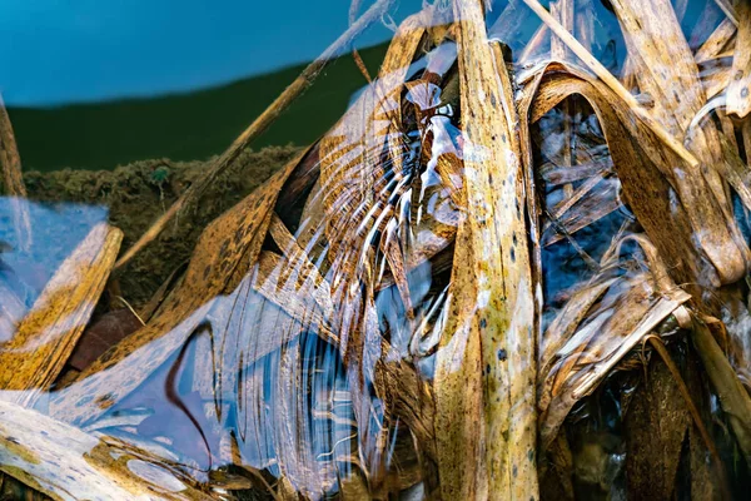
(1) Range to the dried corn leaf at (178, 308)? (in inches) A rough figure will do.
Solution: 19 in
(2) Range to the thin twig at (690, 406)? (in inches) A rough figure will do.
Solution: 16 in
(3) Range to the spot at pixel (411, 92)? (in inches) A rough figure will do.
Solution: 19 in
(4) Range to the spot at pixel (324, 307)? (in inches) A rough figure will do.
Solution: 17 in
